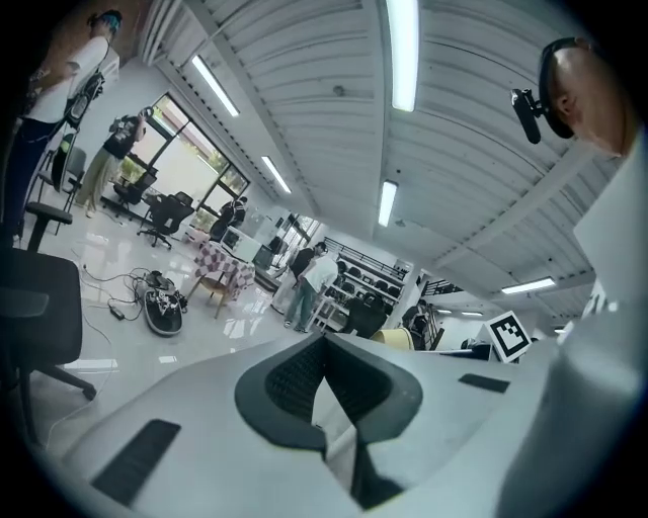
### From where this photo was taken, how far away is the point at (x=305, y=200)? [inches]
163.1 in

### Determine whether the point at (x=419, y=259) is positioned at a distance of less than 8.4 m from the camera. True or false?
True

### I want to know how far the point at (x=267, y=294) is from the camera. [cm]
350.2 cm

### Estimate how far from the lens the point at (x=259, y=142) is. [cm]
276.7 cm

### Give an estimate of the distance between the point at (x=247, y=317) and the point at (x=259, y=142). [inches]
138.2 in

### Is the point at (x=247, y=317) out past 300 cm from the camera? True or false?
False

